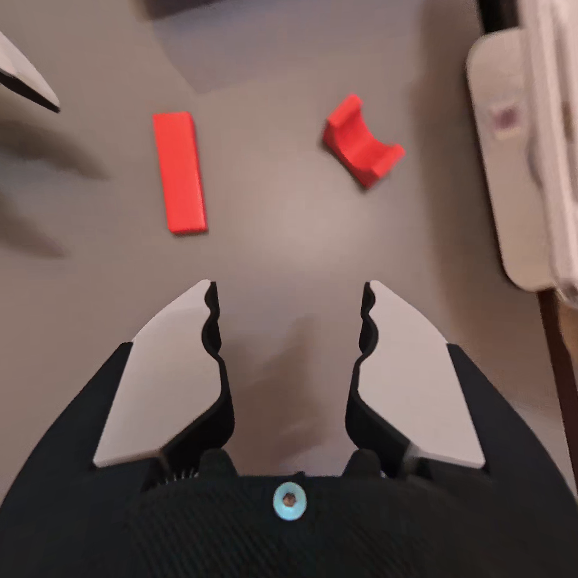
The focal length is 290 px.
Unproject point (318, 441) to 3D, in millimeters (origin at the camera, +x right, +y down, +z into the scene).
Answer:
(27, 143, 267)

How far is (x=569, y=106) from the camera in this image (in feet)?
0.528

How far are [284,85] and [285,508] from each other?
295 mm

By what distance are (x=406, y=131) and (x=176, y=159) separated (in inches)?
7.87

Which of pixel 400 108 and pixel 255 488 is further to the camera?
pixel 400 108

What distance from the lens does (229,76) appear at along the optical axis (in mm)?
251

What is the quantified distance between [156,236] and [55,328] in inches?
4.57

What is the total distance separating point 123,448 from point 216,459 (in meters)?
0.021

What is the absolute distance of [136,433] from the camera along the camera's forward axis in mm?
63

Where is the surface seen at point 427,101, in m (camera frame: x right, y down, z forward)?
(0.123, -0.166, 0.264)

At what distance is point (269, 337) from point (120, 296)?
0.133 metres

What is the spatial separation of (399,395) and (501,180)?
283 mm

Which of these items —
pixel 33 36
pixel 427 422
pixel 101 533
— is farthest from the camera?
pixel 33 36

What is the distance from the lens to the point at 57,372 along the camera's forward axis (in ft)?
0.812

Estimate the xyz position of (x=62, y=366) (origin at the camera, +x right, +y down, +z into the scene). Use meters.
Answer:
(-0.195, 0.067, 0.248)

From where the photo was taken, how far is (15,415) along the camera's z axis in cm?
24.6

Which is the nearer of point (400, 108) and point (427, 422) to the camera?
point (427, 422)

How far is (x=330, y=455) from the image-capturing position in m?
0.268

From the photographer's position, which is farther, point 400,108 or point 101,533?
point 400,108

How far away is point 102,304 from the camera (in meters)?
0.249

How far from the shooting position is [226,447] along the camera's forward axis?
0.260 meters

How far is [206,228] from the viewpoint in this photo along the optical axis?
0.793 ft

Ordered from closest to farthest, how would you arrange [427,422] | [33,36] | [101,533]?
[101,533], [427,422], [33,36]
